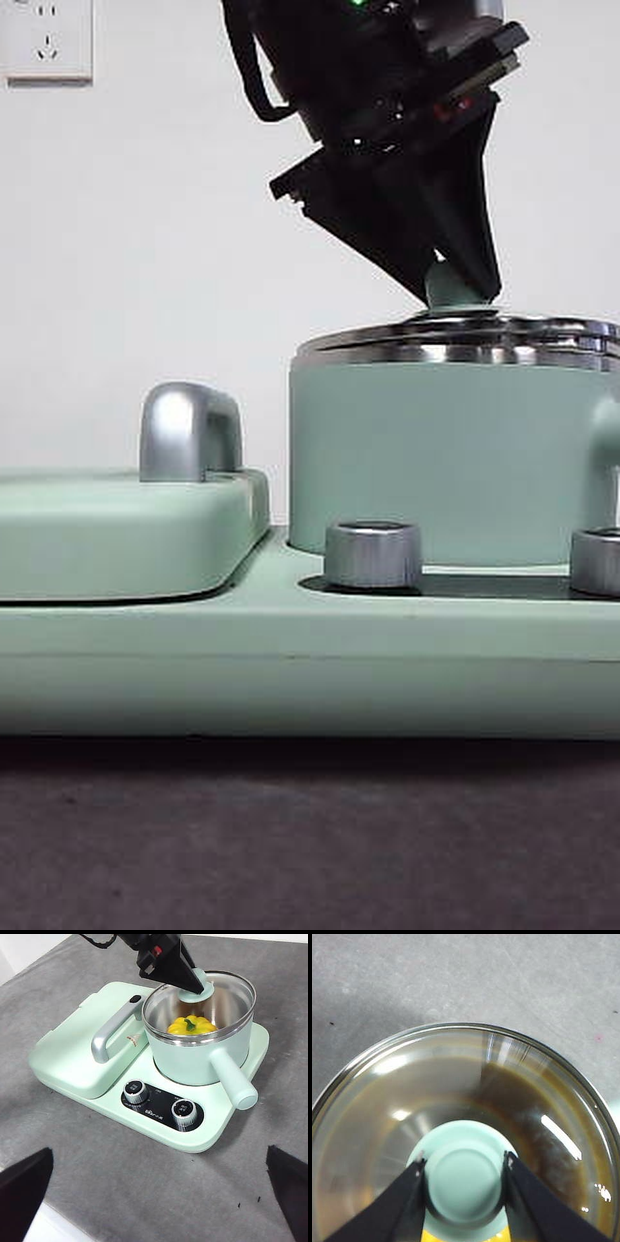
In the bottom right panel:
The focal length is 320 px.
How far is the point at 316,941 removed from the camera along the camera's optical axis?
33.8 centimetres

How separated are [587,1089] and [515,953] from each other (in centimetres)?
23.6

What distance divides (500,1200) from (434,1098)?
0.259 feet

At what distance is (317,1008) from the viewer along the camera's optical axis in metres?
0.32

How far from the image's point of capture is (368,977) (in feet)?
1.09

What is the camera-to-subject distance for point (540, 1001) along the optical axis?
0.34 meters

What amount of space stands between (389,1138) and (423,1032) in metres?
0.06

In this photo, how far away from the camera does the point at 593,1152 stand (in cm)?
16.6

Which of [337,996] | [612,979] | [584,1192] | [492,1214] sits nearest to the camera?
[492,1214]

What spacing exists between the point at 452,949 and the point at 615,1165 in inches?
11.02

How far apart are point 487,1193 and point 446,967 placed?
0.28m

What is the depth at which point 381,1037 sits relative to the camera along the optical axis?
318 millimetres

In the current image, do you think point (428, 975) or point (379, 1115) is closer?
point (379, 1115)

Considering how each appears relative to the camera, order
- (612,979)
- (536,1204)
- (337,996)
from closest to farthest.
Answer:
1. (536,1204)
2. (337,996)
3. (612,979)

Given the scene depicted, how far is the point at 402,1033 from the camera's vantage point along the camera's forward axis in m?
0.17

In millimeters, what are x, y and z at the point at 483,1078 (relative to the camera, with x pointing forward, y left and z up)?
(179, -10, 6)

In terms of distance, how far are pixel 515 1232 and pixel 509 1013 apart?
265 mm

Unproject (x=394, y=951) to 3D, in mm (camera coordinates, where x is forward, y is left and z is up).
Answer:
(341, 76, 146)

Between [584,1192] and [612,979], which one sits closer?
[584,1192]

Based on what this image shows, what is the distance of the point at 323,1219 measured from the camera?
144 millimetres

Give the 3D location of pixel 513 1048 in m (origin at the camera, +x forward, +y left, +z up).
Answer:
(0.177, -0.026, 0.022)

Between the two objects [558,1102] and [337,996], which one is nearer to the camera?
[558,1102]

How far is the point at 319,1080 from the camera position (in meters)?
0.30
